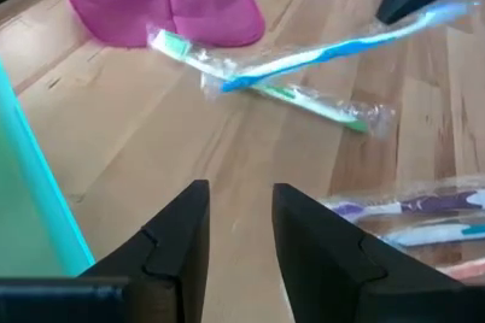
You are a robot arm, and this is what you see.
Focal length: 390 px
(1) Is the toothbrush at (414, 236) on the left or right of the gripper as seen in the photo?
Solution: right
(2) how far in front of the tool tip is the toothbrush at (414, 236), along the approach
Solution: 107 mm
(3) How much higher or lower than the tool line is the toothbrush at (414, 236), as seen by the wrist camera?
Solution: 83 mm down
